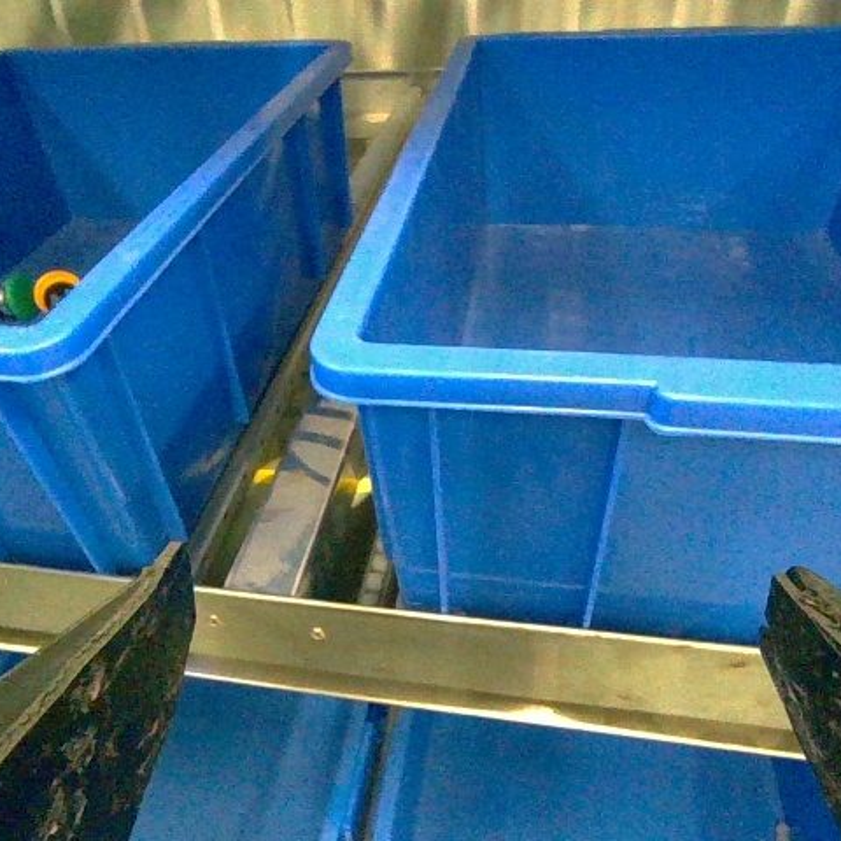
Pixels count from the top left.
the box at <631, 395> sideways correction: Right: 5.6 cm
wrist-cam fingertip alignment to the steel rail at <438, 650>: Left: 0.1 cm; down: 17.8 cm
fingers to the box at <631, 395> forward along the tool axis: 11.5 cm
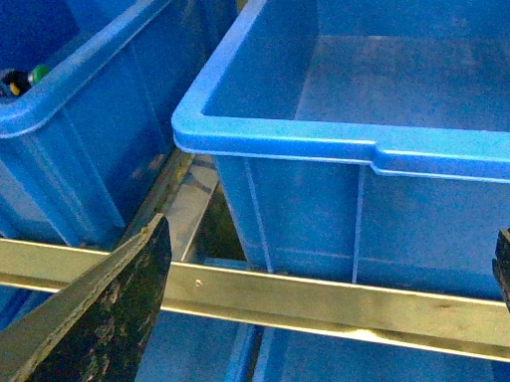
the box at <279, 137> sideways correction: Left: 1.9 cm
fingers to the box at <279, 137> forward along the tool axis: 10.9 cm
